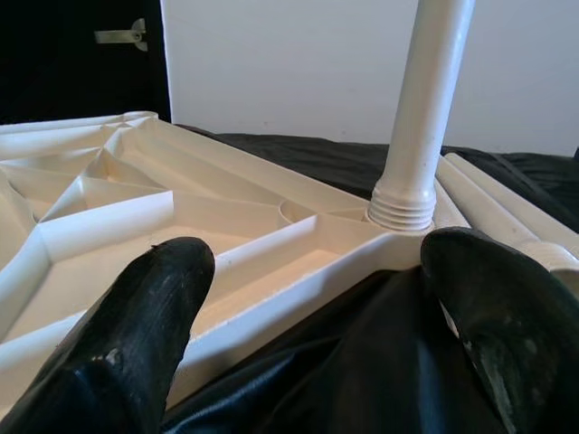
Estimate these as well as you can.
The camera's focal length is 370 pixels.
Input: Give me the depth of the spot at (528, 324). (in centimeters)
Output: 6.4
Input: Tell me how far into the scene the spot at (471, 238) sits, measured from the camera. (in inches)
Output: 3.4
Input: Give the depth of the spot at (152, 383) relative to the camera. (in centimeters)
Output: 6.5
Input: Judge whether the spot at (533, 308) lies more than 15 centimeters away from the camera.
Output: no
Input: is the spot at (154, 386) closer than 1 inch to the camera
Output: no
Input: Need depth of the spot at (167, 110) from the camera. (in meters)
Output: 0.745
